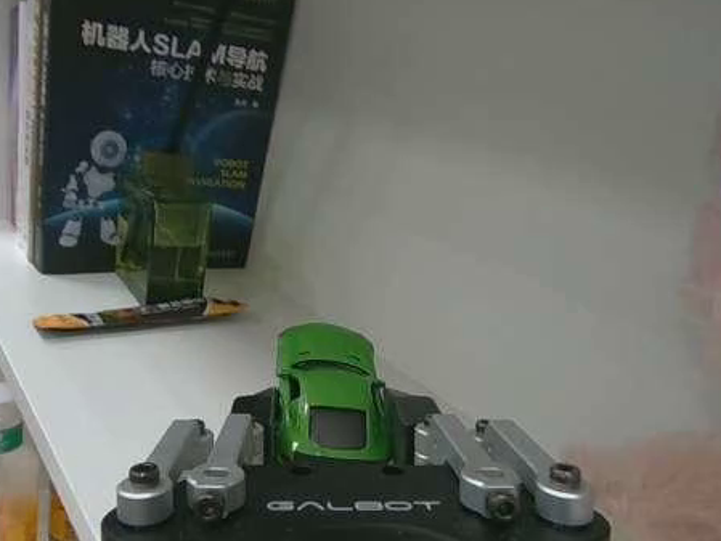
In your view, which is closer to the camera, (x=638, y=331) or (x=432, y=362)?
(x=638, y=331)

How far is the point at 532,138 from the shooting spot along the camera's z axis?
14.00 inches

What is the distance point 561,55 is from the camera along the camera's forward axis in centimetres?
33.9

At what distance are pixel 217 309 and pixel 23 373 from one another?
5.98 inches

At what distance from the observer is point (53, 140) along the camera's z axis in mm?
462

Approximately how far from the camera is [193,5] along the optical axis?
0.473 meters

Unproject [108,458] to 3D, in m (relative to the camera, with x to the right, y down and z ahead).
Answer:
(-0.124, 0.093, 0.299)

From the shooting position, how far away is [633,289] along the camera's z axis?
31.9 cm

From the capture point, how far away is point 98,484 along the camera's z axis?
0.280 metres

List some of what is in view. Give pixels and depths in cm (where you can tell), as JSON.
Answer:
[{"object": "small flat packet", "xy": [135, 315], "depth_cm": 43.7}, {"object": "green car", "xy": [328, 390]}, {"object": "green diffuser bottle", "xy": [167, 239], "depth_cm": 45.2}]

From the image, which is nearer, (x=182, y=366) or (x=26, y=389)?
(x=26, y=389)

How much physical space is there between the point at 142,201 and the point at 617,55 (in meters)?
0.326

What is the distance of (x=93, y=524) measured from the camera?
0.840 feet

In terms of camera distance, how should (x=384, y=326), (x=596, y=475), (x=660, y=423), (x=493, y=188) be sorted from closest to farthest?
(x=596, y=475), (x=660, y=423), (x=493, y=188), (x=384, y=326)

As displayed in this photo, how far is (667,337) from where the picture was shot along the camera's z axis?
0.308 meters

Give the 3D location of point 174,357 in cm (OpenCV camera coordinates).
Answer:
(-12.3, 5.8, 40.7)

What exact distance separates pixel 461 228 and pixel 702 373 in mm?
154

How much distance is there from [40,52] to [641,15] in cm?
40.5
